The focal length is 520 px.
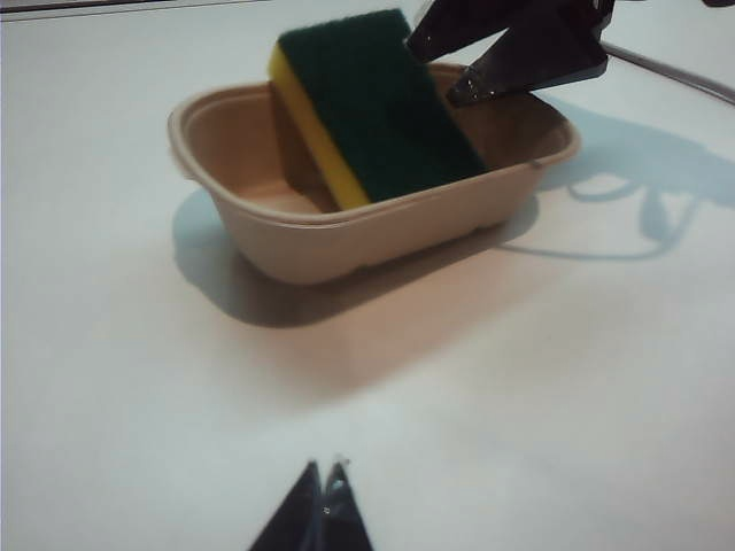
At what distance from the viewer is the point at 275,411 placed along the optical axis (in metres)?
0.20

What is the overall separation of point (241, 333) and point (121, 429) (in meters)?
0.06

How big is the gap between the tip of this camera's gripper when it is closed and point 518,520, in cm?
10.6

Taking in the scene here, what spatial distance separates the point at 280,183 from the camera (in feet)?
0.93

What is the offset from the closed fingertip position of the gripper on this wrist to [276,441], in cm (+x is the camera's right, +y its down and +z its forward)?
(-2.7, 2.1, 9.3)

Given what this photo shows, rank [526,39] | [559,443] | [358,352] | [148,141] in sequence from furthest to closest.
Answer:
[148,141], [526,39], [358,352], [559,443]

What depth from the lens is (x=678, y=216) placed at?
0.29m

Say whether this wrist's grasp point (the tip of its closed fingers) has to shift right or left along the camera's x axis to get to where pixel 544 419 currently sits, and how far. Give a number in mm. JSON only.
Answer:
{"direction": "right", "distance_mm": 73}

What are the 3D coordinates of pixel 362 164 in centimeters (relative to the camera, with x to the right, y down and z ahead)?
(-0.7, -5.1, 23.8)

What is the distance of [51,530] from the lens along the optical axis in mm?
164

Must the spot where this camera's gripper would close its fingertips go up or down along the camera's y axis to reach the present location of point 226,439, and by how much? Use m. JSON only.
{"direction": "down", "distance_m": 0.020}

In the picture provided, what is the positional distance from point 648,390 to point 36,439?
9.12 inches

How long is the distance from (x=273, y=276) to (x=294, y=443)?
0.244ft

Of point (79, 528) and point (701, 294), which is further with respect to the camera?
point (701, 294)

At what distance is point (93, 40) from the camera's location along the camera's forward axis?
41.0 cm

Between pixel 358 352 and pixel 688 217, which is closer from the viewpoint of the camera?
pixel 358 352

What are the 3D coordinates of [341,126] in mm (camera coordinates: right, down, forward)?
(-16, -69, 240)

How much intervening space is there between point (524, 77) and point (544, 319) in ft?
0.42

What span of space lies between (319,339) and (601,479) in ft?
0.39

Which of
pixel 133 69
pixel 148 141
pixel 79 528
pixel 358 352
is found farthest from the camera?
pixel 133 69

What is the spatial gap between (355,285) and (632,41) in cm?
38.3

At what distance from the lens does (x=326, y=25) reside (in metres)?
0.25

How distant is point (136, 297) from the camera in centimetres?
23.2

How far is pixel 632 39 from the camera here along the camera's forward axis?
1.526 ft

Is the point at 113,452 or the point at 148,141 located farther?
the point at 148,141

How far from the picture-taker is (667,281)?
0.838ft

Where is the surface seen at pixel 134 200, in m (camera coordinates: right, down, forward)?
(-0.129, -0.041, 0.279)
